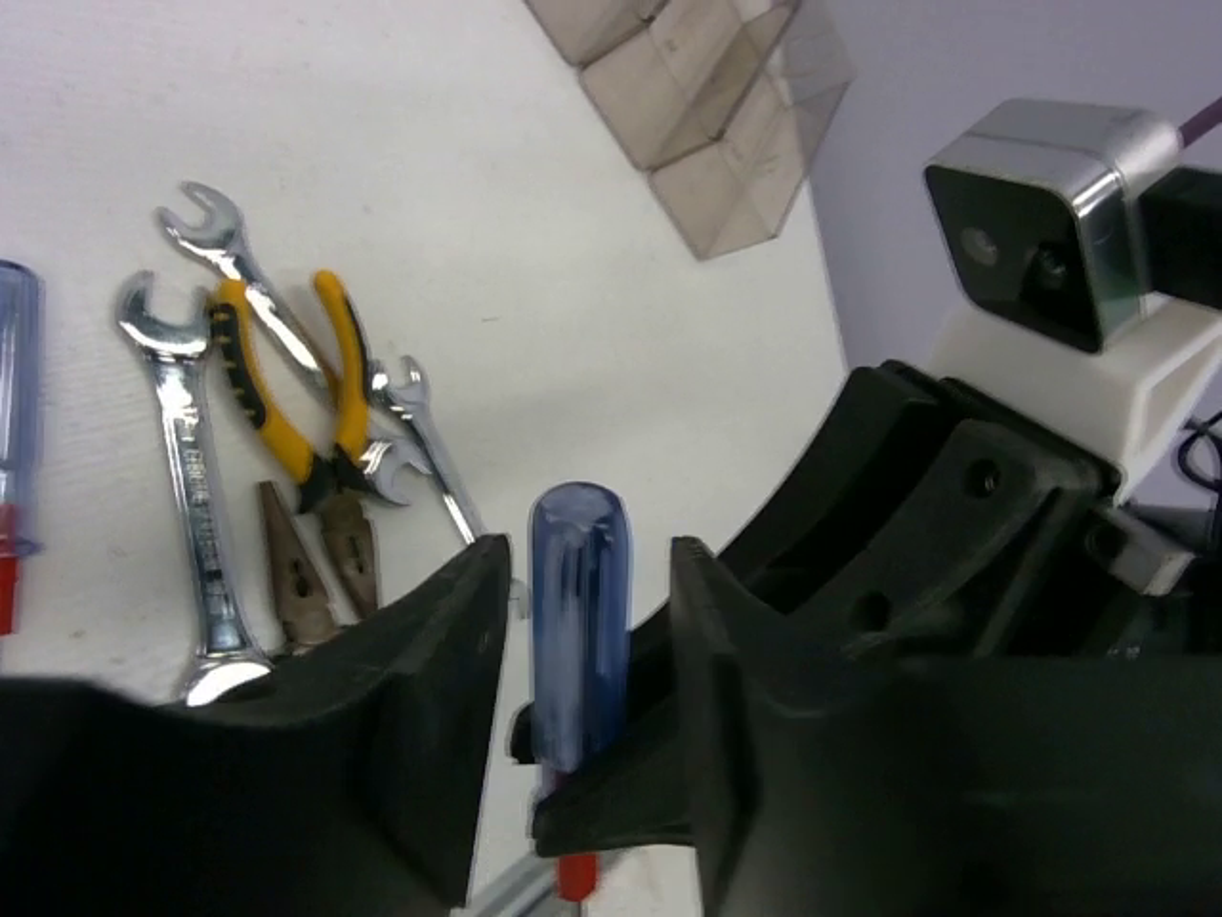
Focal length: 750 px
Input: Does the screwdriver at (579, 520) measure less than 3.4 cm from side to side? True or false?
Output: true
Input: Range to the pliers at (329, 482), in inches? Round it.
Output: ~12 in
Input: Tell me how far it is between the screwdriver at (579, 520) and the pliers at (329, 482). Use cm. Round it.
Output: ~20 cm
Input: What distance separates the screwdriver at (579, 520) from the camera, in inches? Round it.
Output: ~6 in
